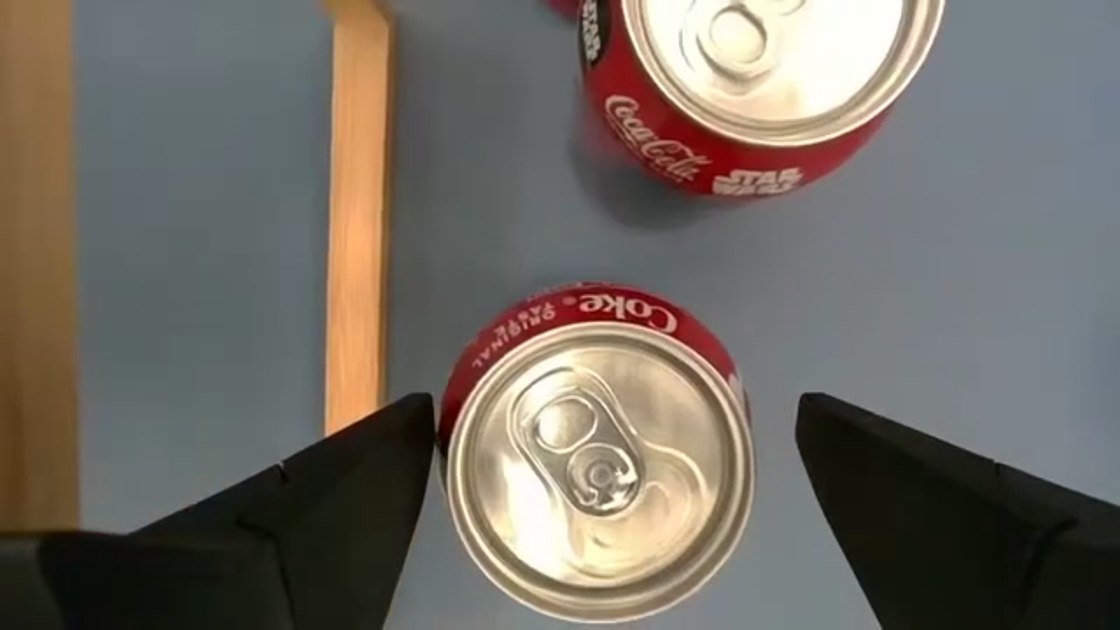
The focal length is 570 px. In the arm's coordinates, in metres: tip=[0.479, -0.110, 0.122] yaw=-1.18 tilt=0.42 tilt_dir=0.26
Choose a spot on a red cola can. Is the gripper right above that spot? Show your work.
Red cola can: at (595, 462)
Spot straight below the gripper: (617, 420)
Gap right in the image ≈ -0.006 m
Gap up in the image ≈ -0.005 m
Image right, in the arm's axes = (cos(yaw), sin(yaw)) = (cos(-1.18), sin(-1.18)) = (0.381, -0.925)
Image up, in the arm's axes = (-sin(yaw), cos(yaw)) = (0.925, 0.381)
Move = gap right × image right + gap up × image up = -0.006 × (0.381, -0.925) + (-0.005) × (0.925, 0.381) = (-0.007, 0.004) m
Goal = tip + move = (0.479, -0.110) + (-0.007, 0.004) = (0.472, -0.106) m
Length of the move = √((-0.007)² + 0.004²) = 0.008 m
Lined up (within 0.02 m)? 0.008 < 0.02, so yes
